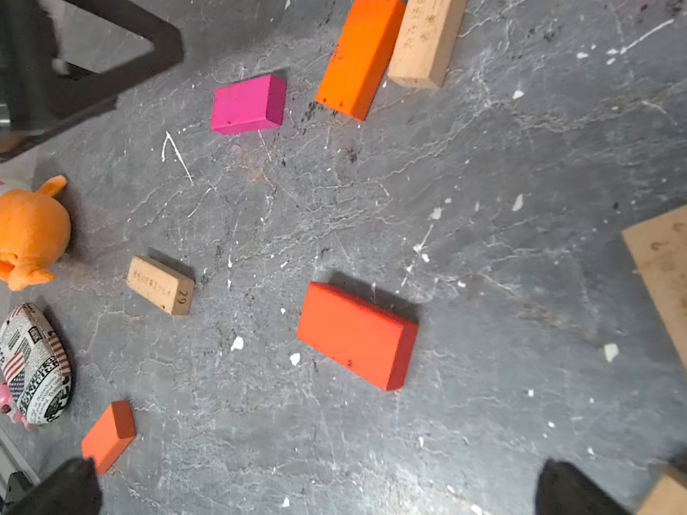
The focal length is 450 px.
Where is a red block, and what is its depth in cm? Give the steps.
Pixel: (358, 334)
Endpoints: (301, 313), (409, 362)
Size in pixels = √((409 − 301)² + (362 − 313)²) = 119 px
True size ≈ 6.1 cm
Depth = focal length × true size / size in pixels = 450 × 6.1 / 119 = 23.1 cm
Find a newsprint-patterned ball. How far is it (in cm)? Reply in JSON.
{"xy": [34, 363], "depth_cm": 44.9}
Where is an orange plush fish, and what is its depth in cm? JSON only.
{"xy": [0, 229], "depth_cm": 46.9}
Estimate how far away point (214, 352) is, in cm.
30.8
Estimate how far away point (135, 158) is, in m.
0.43
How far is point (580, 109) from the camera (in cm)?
18.1
